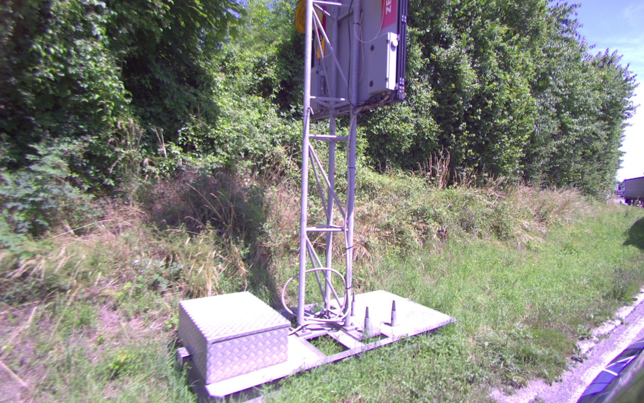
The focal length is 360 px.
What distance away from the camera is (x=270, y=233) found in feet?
16.8

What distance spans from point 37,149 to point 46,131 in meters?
0.57

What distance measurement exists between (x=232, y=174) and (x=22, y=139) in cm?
266

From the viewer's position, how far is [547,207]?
463 inches

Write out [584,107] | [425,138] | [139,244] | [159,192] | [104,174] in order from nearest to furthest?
[139,244]
[104,174]
[159,192]
[425,138]
[584,107]

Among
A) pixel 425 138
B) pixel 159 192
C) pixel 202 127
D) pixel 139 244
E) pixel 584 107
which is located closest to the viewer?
pixel 139 244

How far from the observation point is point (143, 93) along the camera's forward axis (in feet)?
18.8

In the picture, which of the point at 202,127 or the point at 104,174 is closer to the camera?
the point at 104,174

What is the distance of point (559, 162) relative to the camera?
16.1 meters

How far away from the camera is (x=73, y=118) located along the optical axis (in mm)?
4392

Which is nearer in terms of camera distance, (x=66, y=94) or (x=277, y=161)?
(x=66, y=94)

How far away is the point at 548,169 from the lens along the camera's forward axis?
15.7 m

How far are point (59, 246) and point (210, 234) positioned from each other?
1.46 meters

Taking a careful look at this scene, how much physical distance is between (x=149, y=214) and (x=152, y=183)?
0.43m

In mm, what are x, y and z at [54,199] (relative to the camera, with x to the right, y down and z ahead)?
(-3019, -22, 4093)

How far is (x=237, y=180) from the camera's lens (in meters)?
5.56

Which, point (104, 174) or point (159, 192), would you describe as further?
point (159, 192)

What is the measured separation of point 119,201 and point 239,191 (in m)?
1.55

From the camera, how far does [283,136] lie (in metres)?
6.56

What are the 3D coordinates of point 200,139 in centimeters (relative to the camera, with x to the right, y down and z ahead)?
(-196, -96, 580)

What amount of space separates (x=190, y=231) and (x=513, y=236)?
8.05m

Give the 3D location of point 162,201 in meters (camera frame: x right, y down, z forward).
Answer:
(-2.26, 0.00, 5.12)

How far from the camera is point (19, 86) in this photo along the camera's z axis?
3.93 metres
